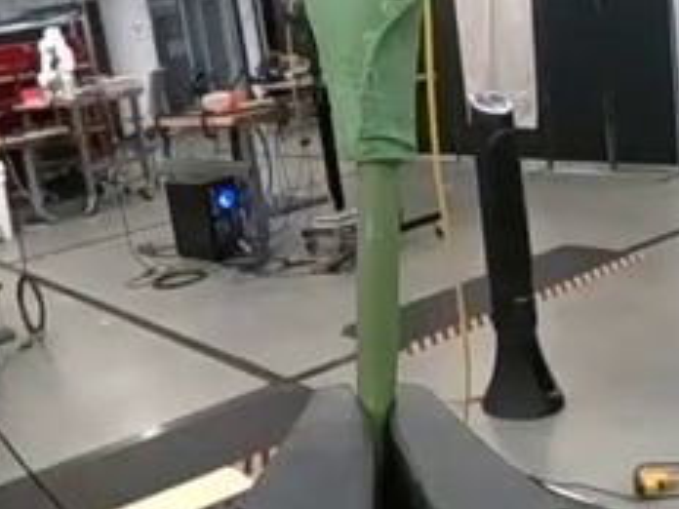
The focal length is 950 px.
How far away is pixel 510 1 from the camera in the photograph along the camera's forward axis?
5.813 m

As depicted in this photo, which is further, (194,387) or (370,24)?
(194,387)

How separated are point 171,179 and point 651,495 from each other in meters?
3.576

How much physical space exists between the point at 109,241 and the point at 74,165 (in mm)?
539

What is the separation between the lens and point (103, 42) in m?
5.835

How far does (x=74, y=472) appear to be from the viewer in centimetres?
304.0

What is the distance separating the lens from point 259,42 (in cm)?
577.2

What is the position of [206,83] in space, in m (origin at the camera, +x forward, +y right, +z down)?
(5.913, -0.846, -1.073)

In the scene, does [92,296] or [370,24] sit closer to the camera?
[370,24]

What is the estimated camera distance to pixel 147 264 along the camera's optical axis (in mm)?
5565

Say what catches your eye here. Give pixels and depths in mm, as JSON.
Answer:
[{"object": "stem", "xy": [379, 296], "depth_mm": 101}]

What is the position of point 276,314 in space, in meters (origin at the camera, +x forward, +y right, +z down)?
(4.428, -0.303, 0.282)

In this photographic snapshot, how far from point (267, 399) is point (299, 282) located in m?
1.477

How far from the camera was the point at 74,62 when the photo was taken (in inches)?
227.17

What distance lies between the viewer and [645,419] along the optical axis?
294.8cm

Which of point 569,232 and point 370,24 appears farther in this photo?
point 569,232

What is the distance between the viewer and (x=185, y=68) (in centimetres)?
585.3

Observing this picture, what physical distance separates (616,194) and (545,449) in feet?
10.191
